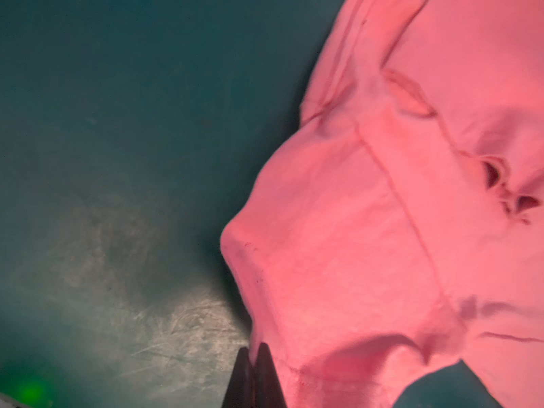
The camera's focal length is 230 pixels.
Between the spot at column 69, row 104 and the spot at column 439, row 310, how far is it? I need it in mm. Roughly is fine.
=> 268 millimeters
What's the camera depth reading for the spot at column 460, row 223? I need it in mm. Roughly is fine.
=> 185 millimeters
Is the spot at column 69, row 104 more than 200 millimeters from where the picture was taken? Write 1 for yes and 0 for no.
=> 0
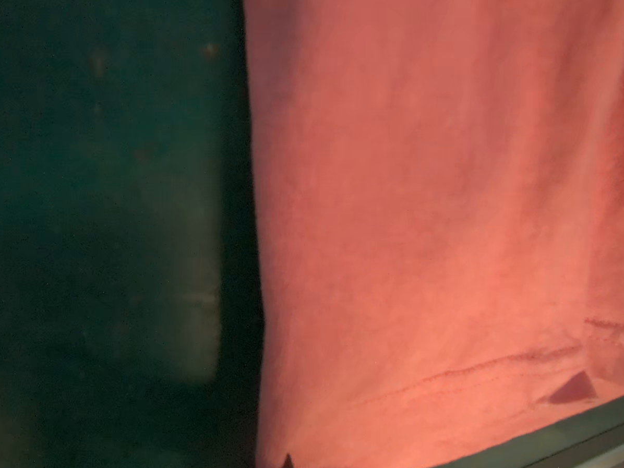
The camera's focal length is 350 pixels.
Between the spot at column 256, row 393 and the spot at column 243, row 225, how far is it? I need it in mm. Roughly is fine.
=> 44 millimeters
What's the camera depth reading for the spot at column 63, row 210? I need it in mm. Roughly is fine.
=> 63 millimeters
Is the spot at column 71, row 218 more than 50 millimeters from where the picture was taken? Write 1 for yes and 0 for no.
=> 1
